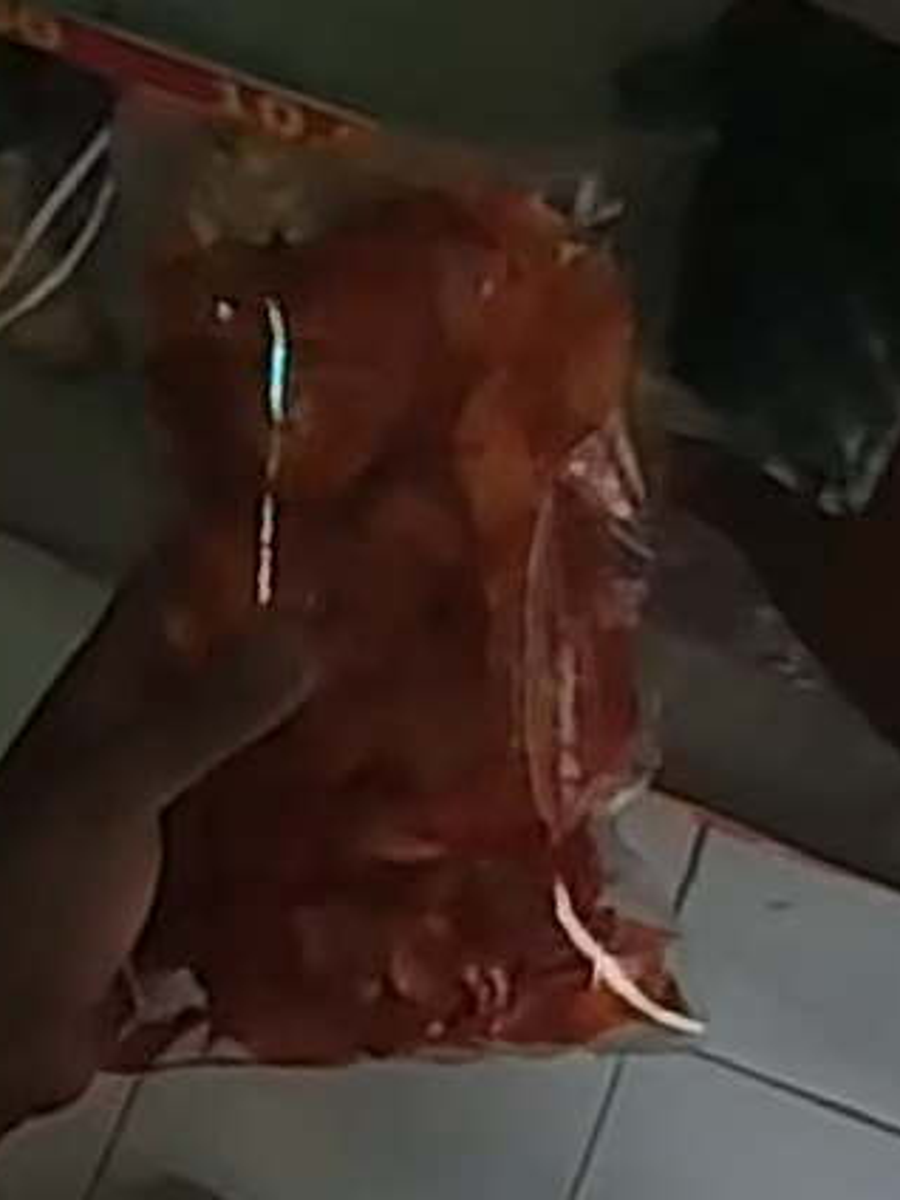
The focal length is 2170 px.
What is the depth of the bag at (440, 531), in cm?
49.7
